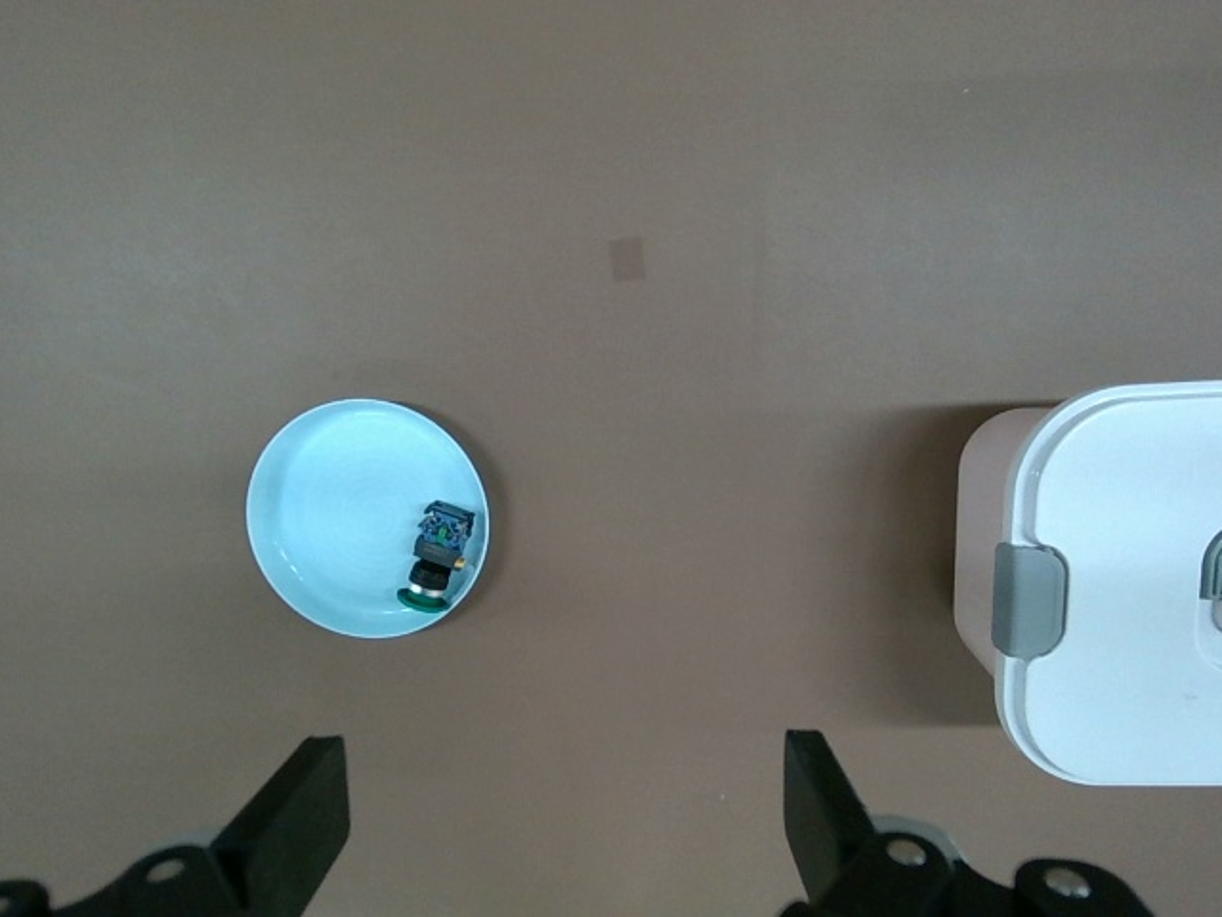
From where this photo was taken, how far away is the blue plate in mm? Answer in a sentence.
It's about 567 mm away.
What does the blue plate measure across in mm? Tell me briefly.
About 183 mm, judging by the image.
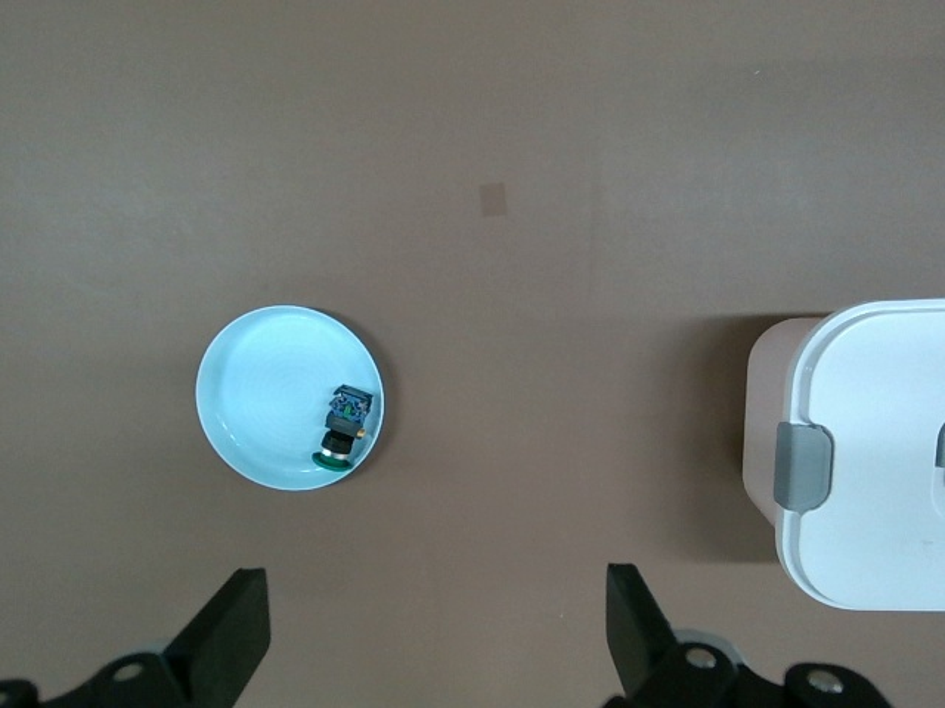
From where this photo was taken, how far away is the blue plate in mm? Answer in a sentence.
It's about 566 mm away.
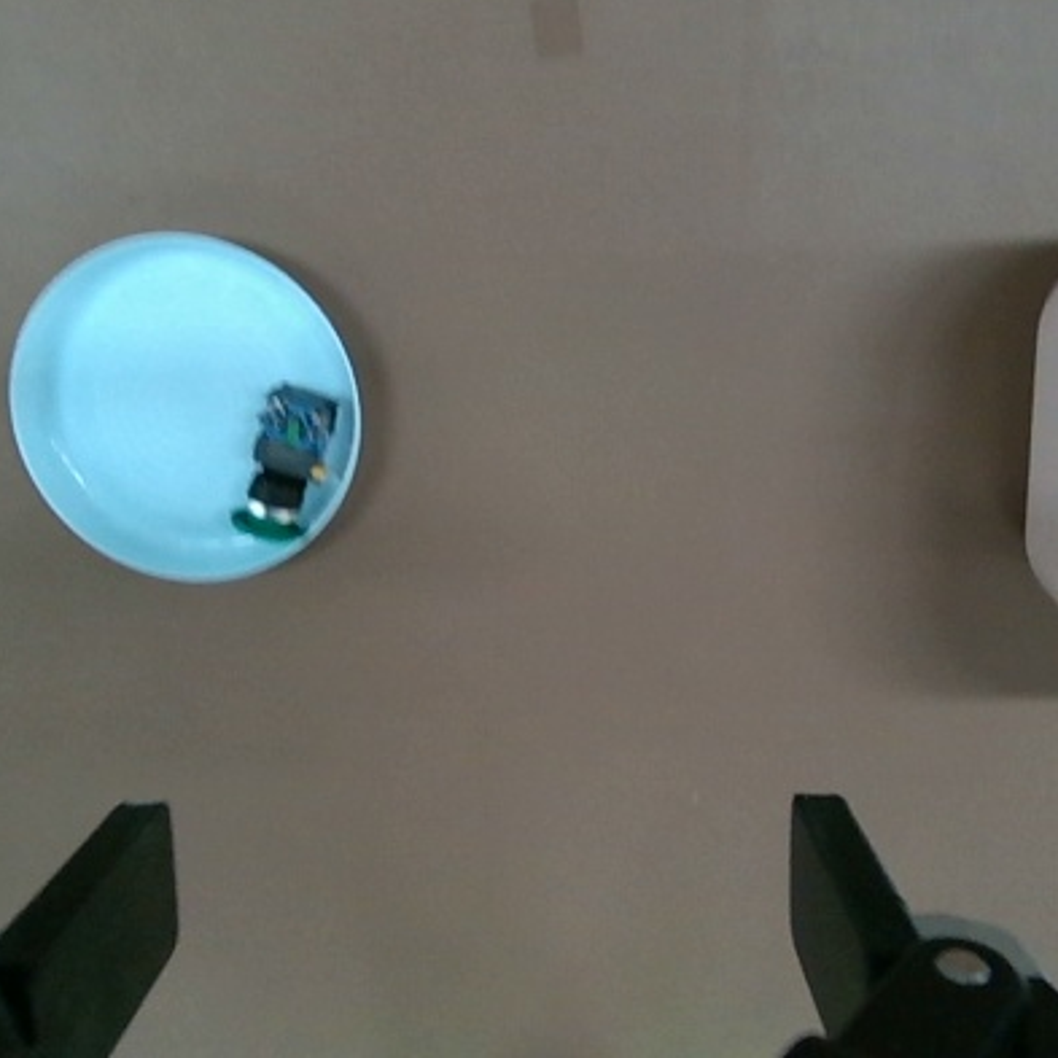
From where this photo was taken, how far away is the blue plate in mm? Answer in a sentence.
It's about 554 mm away.
